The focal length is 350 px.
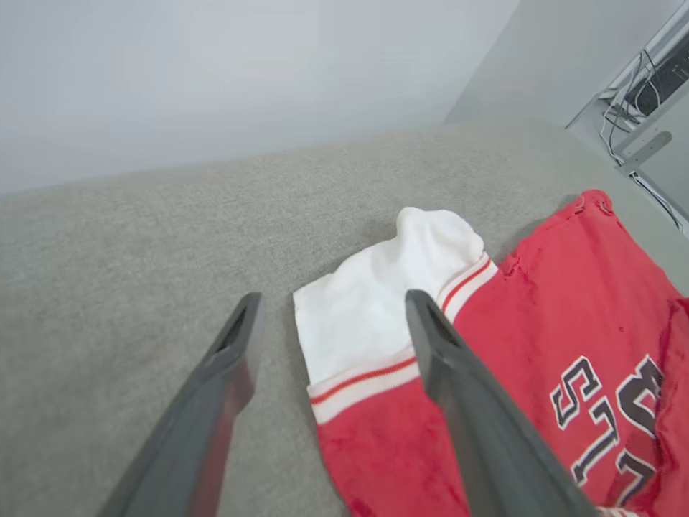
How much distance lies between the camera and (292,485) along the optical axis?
7.09 inches

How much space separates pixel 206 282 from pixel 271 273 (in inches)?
1.74

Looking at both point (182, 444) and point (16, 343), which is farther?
point (16, 343)

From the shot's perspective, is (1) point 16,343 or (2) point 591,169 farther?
(2) point 591,169

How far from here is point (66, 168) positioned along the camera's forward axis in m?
0.345

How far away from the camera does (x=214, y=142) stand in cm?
40.8

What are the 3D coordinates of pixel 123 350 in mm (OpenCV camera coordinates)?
(-124, 52, 196)

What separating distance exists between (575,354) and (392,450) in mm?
179

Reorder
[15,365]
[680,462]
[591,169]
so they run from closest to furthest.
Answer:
[15,365]
[680,462]
[591,169]

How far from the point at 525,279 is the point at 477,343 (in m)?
0.096

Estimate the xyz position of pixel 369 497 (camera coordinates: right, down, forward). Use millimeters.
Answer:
(13, 124, 185)

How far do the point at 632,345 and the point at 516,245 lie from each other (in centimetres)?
13.1

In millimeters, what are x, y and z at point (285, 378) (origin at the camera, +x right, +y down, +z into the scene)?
(-35, 71, 210)

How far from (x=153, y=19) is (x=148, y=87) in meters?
0.063

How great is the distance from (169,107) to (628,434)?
1.596 ft

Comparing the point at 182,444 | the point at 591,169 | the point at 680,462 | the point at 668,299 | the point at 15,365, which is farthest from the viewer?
the point at 591,169

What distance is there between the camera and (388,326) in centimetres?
23.4

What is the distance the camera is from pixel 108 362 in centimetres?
19.0

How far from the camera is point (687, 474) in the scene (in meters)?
0.251

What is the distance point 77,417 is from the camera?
17.2 centimetres

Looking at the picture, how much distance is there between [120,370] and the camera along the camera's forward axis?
0.190m

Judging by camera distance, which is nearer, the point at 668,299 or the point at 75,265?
the point at 75,265

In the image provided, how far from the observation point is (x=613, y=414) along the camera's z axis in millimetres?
261
